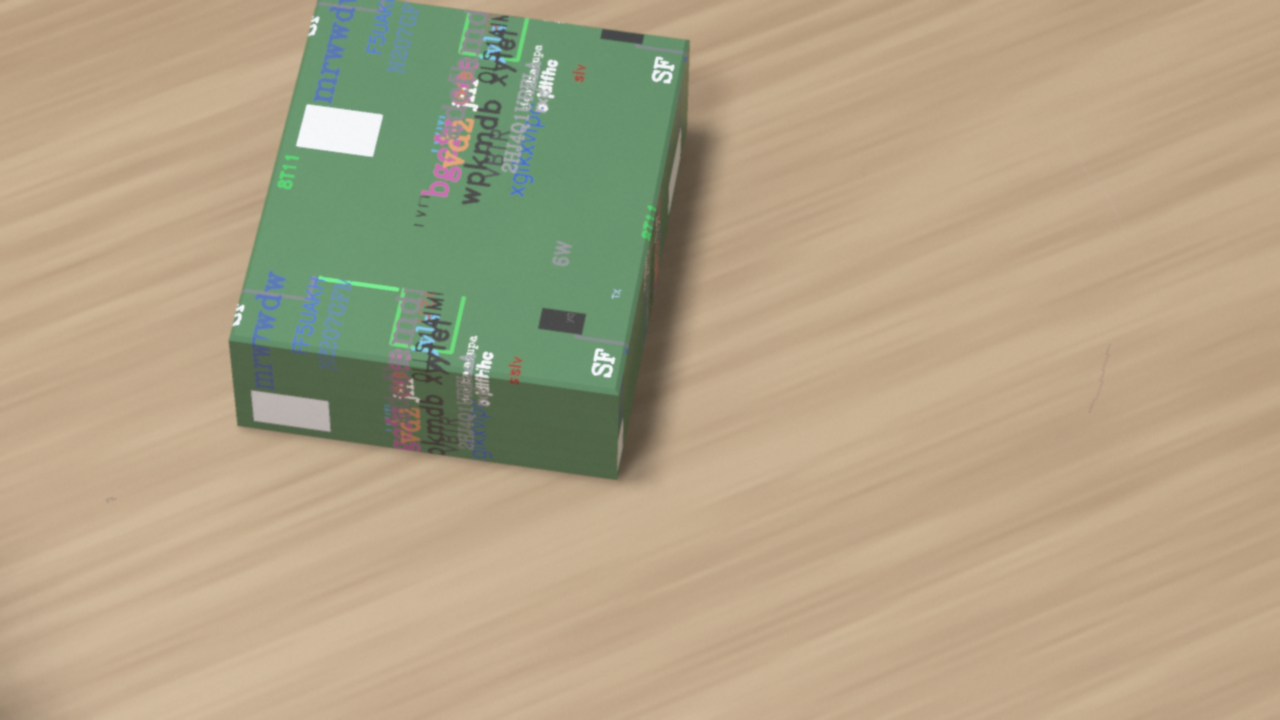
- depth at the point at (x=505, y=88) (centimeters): 88.5
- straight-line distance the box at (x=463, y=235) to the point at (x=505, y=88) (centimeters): 3.5
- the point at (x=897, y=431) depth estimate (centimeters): 87.7
